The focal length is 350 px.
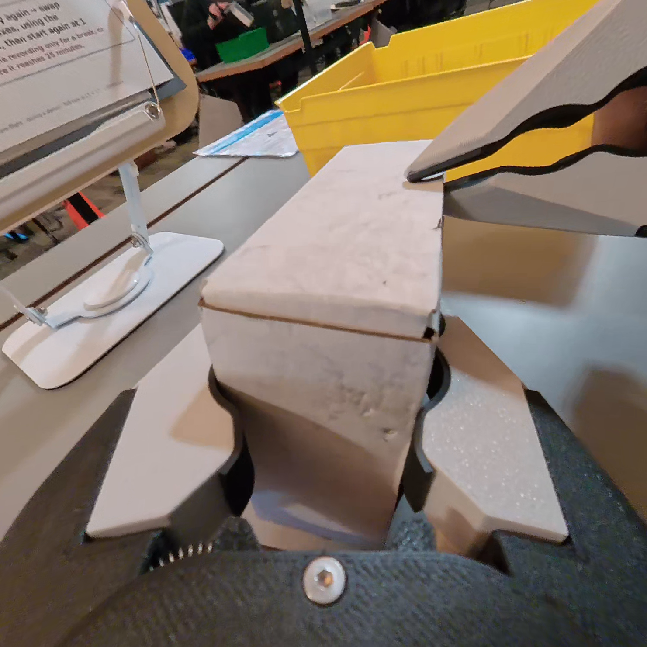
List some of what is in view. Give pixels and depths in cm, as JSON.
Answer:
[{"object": "instruction sheet", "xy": [25, 57], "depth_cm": 26.0}, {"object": "pale cardboard mailer box", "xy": [329, 266], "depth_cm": 7.8}, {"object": "yellow bin", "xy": [410, 103], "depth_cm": 30.8}]

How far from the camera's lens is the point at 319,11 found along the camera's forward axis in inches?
108.67

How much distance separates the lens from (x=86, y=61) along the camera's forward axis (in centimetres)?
28.3

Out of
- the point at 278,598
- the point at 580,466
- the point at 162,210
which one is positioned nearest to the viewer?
the point at 278,598

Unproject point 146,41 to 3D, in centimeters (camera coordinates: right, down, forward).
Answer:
(-14.9, -23.7, 31.5)

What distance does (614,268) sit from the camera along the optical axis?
226mm

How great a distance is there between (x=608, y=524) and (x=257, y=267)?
0.271 feet

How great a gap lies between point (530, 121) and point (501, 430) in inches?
3.34

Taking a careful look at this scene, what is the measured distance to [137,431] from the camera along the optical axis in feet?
0.255

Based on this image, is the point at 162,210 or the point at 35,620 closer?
the point at 35,620

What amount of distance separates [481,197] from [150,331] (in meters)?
0.310

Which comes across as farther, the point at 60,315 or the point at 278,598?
the point at 60,315

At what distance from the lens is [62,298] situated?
0.428 meters

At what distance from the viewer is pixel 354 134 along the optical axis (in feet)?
1.174

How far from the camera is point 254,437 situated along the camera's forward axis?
3.98 inches

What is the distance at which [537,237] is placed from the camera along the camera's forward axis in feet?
0.882

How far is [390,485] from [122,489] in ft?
0.229

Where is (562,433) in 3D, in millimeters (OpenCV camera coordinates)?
(53, 25, 76)
